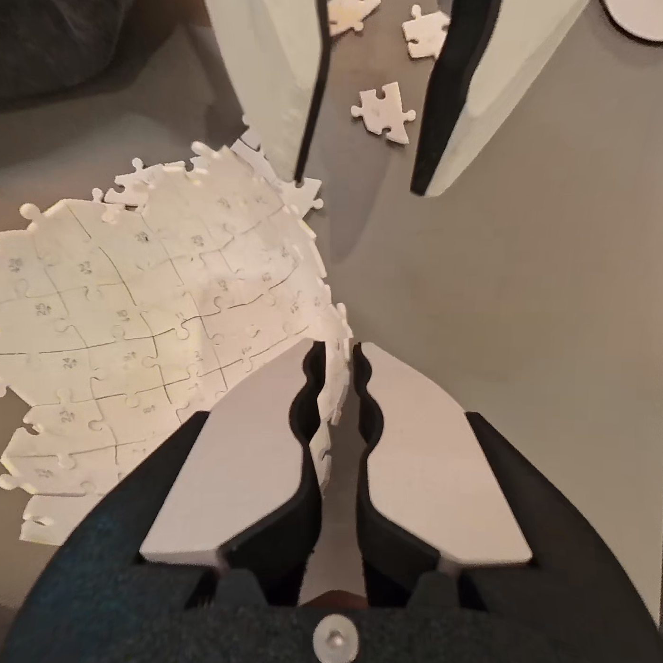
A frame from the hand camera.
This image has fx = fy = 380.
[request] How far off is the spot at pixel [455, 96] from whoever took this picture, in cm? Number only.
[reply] 7.9
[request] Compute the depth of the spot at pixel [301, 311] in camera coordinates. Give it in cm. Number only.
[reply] 17.3
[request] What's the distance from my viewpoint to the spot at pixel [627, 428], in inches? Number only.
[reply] 7.2
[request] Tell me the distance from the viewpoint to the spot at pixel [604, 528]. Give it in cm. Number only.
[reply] 16.9
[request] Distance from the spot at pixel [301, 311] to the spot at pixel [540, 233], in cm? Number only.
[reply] 14.1
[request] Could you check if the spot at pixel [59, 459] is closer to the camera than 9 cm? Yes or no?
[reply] no
